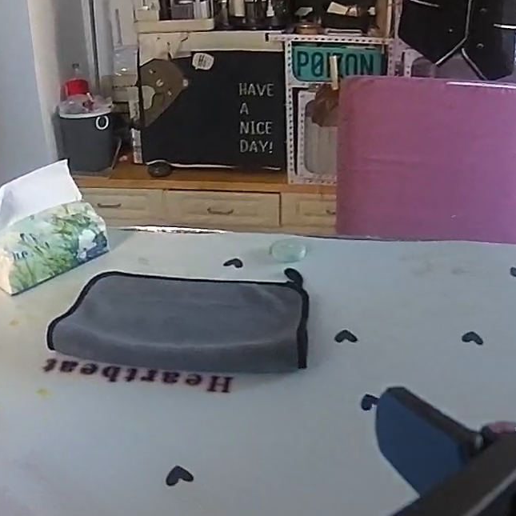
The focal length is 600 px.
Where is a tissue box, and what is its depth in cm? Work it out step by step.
Location: (53, 241)
Endpoints: (29, 215), (56, 274)
Size in the image = sqrt((56 - 29)**2 + (274 - 215)**2) = 65 px
Real size ~ 9.1 cm
Depth = focal length * real size / size in the image = 600 * 9.1 / 65 = 84.0 cm
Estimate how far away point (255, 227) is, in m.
2.420
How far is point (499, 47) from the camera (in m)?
1.799
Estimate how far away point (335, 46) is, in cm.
203.1
